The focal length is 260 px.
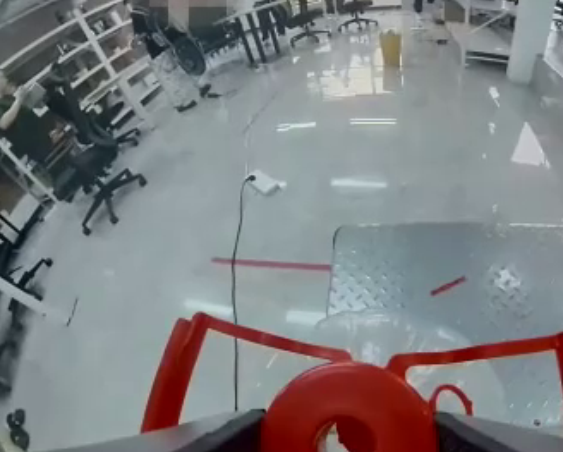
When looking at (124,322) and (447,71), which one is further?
(447,71)

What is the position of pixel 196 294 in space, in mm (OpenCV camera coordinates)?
(-393, 295, 1175)

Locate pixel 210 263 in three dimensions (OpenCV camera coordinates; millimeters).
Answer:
(-342, 171, 1266)

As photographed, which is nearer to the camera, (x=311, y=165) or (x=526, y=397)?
(x=526, y=397)

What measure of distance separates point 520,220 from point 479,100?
4.013ft

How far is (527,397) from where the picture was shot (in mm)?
339

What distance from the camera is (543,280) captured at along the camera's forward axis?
486 mm

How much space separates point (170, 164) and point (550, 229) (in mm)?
2435

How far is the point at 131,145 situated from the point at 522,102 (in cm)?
381.3

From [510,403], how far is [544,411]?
0.10 meters

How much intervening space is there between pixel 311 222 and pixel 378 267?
513mm

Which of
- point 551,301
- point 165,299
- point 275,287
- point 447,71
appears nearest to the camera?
point 551,301

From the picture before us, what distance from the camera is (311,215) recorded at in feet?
4.02

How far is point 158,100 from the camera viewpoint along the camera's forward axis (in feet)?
13.44

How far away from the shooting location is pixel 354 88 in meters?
2.07

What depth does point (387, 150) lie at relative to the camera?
1.38m

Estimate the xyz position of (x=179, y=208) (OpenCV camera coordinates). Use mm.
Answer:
(-635, -118, 1683)

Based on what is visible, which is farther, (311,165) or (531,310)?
(311,165)

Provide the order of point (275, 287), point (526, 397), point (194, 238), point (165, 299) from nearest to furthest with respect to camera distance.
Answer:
point (526, 397) < point (275, 287) < point (165, 299) < point (194, 238)

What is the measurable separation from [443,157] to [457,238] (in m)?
0.73

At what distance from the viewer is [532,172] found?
95.7cm

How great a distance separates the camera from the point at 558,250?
1.698 feet

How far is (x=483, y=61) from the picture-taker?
6.252 ft
